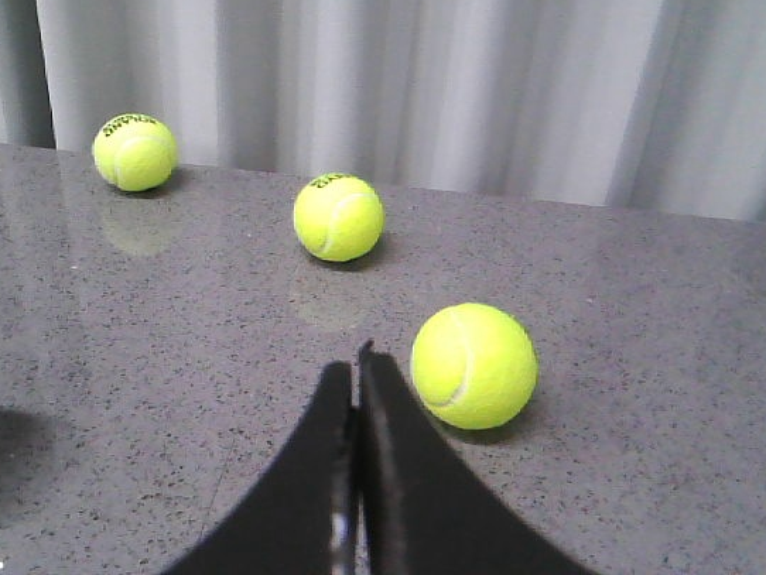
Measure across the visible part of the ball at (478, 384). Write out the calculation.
Physical size: about 6.4 cm
Endpoints: (453, 307), (493, 426)
Apparent size = sqrt((493 - 453)^2 + (426 - 307)^2) = 126 px
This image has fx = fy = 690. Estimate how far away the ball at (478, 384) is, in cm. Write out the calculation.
Depth = focal length * physical size / apparent size = 690 * 6.4 / 126 = 35.0 cm
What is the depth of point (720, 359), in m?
0.46
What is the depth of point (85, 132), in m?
0.70
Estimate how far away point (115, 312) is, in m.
0.46
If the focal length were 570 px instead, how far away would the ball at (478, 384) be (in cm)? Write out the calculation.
Depth = focal length * physical size / apparent size = 570 * 6.4 / 126 = 29.0 cm
